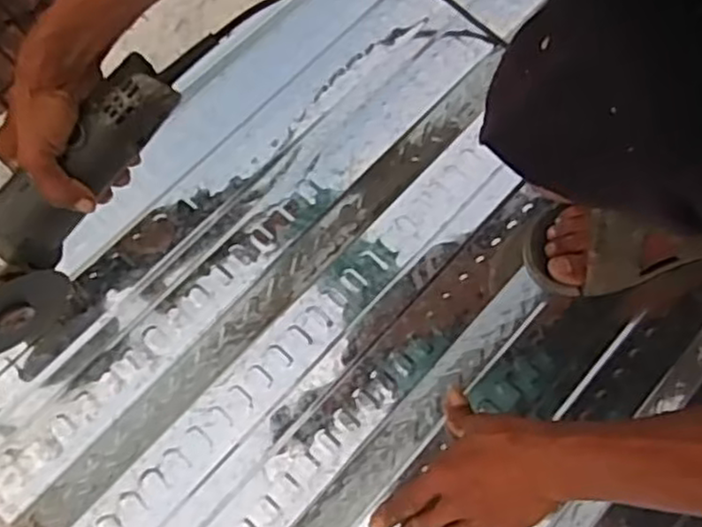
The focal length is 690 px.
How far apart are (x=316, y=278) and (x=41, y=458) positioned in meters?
0.291

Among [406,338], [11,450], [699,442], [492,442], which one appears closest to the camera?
[699,442]

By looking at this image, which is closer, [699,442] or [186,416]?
[699,442]

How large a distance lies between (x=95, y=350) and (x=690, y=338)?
1.818 feet

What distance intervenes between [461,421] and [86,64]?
0.412 m

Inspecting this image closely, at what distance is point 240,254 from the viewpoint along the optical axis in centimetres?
65.0

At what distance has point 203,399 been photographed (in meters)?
0.655

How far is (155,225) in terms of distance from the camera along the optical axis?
0.664 metres

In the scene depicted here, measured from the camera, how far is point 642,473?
1.396 ft

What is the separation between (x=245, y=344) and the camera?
672 mm

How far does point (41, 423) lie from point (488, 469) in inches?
14.85

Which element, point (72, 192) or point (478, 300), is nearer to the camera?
point (72, 192)

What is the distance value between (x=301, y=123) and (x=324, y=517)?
0.377 m

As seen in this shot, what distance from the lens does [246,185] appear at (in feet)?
2.217

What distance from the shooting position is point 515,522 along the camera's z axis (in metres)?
0.530

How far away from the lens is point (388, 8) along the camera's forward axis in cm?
75.0

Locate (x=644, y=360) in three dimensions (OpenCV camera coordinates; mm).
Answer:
(278, 92, 652)

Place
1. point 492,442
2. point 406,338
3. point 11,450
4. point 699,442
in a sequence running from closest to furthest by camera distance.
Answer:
point 699,442, point 492,442, point 11,450, point 406,338

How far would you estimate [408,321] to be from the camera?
0.687 meters

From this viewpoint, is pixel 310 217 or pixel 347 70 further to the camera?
pixel 347 70

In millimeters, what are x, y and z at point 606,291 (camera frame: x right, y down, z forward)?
(245, 27, 660)

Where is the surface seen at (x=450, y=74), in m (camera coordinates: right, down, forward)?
(0.103, -0.194, 0.716)

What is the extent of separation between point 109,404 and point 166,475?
8.7 centimetres
